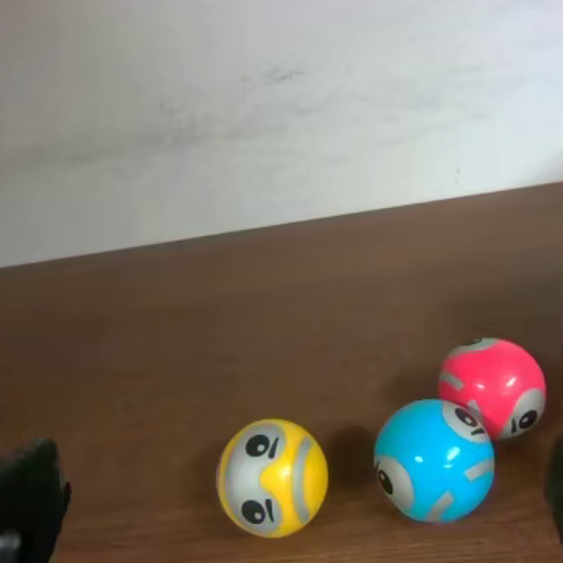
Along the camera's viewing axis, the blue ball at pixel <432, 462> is 9.2 in out.
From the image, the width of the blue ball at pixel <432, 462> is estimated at 2.2 in.
